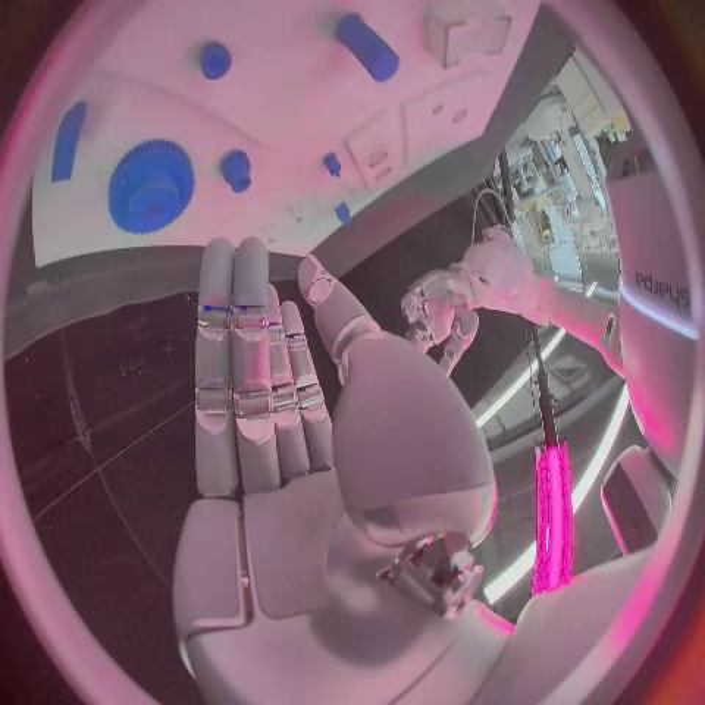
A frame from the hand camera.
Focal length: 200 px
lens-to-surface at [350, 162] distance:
18.6cm
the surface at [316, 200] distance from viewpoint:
22.6cm
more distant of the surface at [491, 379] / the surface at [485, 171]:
The surface at [491, 379]
